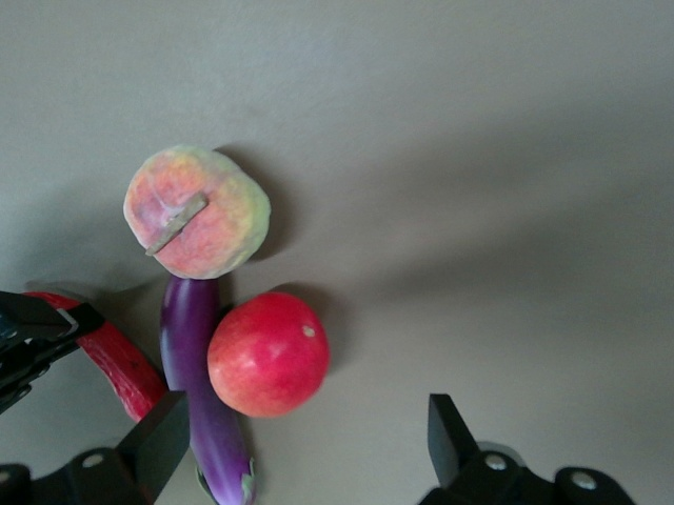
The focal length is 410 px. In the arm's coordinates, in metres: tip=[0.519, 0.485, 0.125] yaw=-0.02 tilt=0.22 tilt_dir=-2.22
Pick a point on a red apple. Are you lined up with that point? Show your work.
Red apple: pixel (268, 354)
Where the gripper would land: (346, 285)
Error right in the image ≈ -0.039 m
Error up in the image ≈ -0.020 m
Image right, in the arm's axes = (cos(yaw), sin(yaw)) = (cos(-0.02), sin(-0.02)) = (1.000, -0.020)
Image up, in the arm's axes = (-sin(yaw), cos(yaw)) = (0.020, 1.000)
Move = error right * image right + error up * image up = -0.039 * (1.000, -0.020) + (-0.020) * (0.020, 1.000) = (-0.039, -0.019) m
Target = tip + move = (0.519, 0.485) + (-0.039, -0.019) = (0.480, 0.466) m
Distance to move = sqrt((-0.039)^2 + (-0.019)^2) = 0.043 m
Lined up (within 0.02 m)? 0.043 >= 0.02, so no
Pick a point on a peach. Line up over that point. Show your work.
Peach: pixel (197, 211)
Where the gripper would land: (346, 285)
Error right in the image ≈ -0.070 m
Error up in the image ≈ 0.065 m
Image right, in the arm's axes = (cos(yaw), sin(yaw)) = (cos(-0.02), sin(-0.02)) = (1.000, -0.020)
Image up, in the arm's axes = (-sin(yaw), cos(yaw)) = (0.020, 1.000)
Move = error right * image right + error up * image up = -0.070 * (1.000, -0.020) + 0.065 * (0.020, 1.000) = (-0.069, 0.066) m
Target = tip + move = (0.519, 0.485) + (-0.069, 0.066) = (0.450, 0.551) m
Distance to move = sqrt((-0.069)^2 + 0.066^2) = 0.095 m
Lined up already (within 0.02 m)? 0.095 >= 0.02, so no
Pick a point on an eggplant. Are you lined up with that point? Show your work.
Eggplant: pixel (200, 416)
Where the gripper would land: (346, 285)
Error right in the image ≈ -0.101 m
Error up in the image ≈ -0.090 m
Image right, in the arm's axes = (cos(yaw), sin(yaw)) = (cos(-0.02), sin(-0.02)) = (1.000, -0.020)
Image up, in the arm's axes = (-sin(yaw), cos(yaw)) = (0.020, 1.000)
Move = error right * image right + error up * image up = -0.101 * (1.000, -0.020) + (-0.090) * (0.020, 1.000) = (-0.103, -0.088) m
Target = tip + move = (0.519, 0.485) + (-0.103, -0.088) = (0.416, 0.397) m
Distance to move = sqrt((-0.103)^2 + (-0.088)^2) = 0.135 m
Lined up (within 0.02 m)? 0.135 >= 0.02, so no
